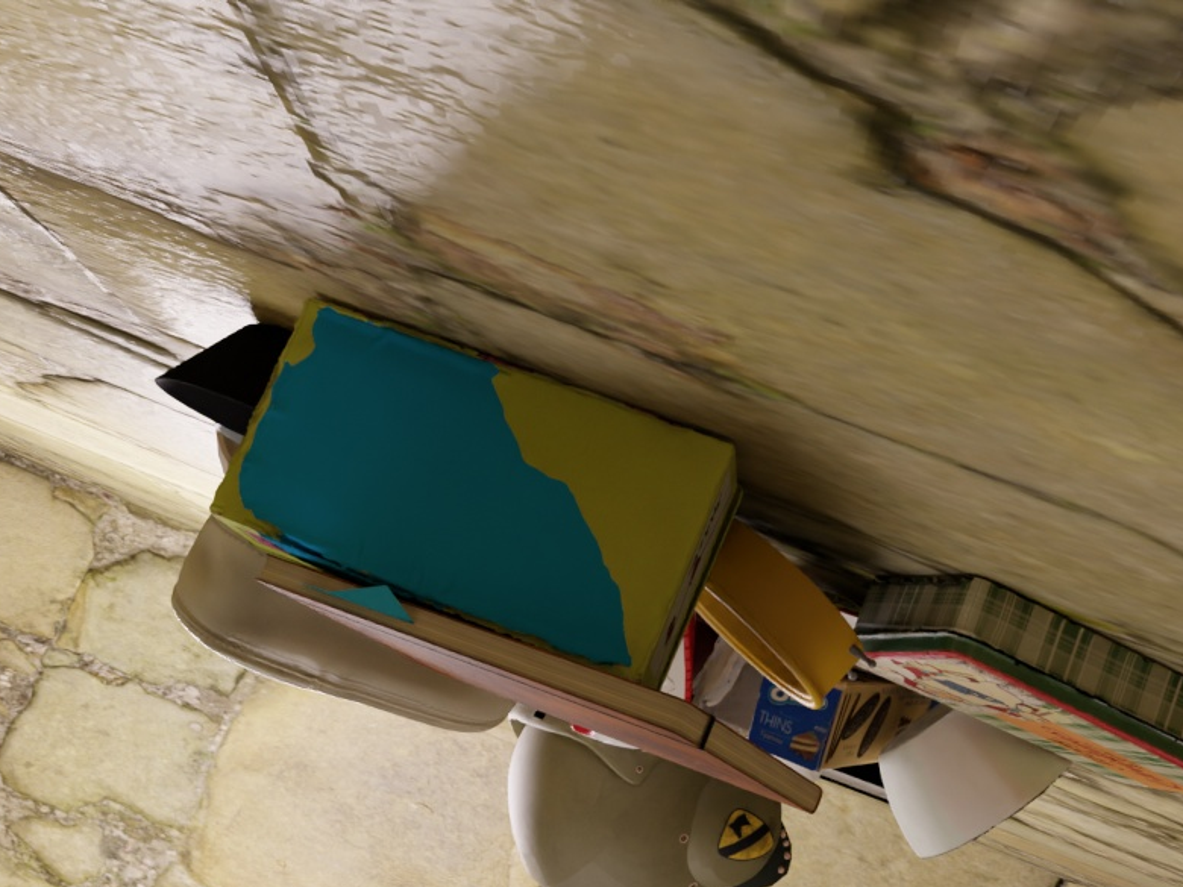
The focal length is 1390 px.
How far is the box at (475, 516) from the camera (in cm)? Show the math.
Opposite edges: (257, 409), (707, 570)
Physical size ≈ 22.4 cm
Apparent size = √((707 - 257)² + (570 - 409)²) = 478 px
Depth = focal length × physical size / apparent size = 1390 × 22.4 / 478 = 65.1 cm
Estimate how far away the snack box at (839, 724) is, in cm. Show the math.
Opposite edges: (751, 718), (928, 707)
Physical size ≈ 11.6 cm
Apparent size = √((928 - 751)² + (718 - 707)²) = 177 px
Depth = focal length × physical size / apparent size = 1390 × 11.6 / 177 = 91.1 cm
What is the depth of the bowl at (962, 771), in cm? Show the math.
Opposite edges: (918, 856), (1051, 752)
Physical size ≈ 10.3 cm
Apparent size = √((1051 - 918)² + (856 - 752)²) = 169 px
Depth = focal length × physical size / apparent size = 1390 × 10.3 / 169 = 84.7 cm
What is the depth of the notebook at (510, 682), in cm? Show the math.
Opposite edges: (259, 575), (817, 786)
Physical size ≈ 27.5 cm
Apparent size = √((817 - 259)² + (786 - 575)²) = 597 px
Depth = focal length × physical size / apparent size = 1390 × 27.5 / 597 = 64.0 cm
